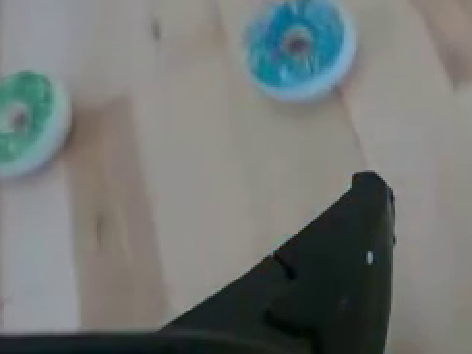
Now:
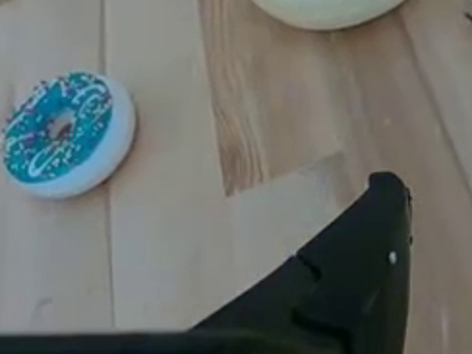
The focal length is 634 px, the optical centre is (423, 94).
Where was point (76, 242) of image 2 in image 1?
[324, 137]
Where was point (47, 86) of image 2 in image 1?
[276, 5]
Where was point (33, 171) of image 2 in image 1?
[285, 77]
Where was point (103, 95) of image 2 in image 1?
[333, 10]
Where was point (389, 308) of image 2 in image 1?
on the gripper
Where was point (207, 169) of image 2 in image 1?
[432, 70]
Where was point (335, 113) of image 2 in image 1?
out of view
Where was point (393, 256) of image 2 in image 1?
on the gripper
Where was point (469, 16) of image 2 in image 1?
out of view
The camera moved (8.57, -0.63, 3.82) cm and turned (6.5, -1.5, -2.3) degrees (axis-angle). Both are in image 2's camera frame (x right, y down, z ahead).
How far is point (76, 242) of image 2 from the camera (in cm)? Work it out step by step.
In image 1: (324, 137)
Lens distortion: small
With the camera's turn undone = (324, 137) rotated by (-6.5, 1.5, 2.3) degrees = (337, 206)
Disparity in x = 337 - 76 = 261 px
Pixels from centre = 337 - 423 = -86 px
Depth = (focal length * move right - pixels from centre * move ahead) / disparity = (634 * 8.57 - (-86) * 3.82) / 261 = (5433.38 - (-328.52)) / 261 = 5761.9 / 261 = 22.1 cm
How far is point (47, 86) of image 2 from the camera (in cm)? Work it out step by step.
In image 1: (276, 5)
Lens distortion: small
With the camera's turn undone = (276, 5) rotated by (-6.5, 1.5, 2.3) degrees = (297, 72)
Disparity in x = 297 - 47 = 250 px
Pixels from centre = 297 - 423 = -126 px
Depth = (focal length * move right - pixels from centre * move ahead) / disparity = (634 * 8.57 - (-126) * 3.82) / 250 = (5433.38 - (-481.32)) / 250 = 5914.7 / 250 = 23.7 cm
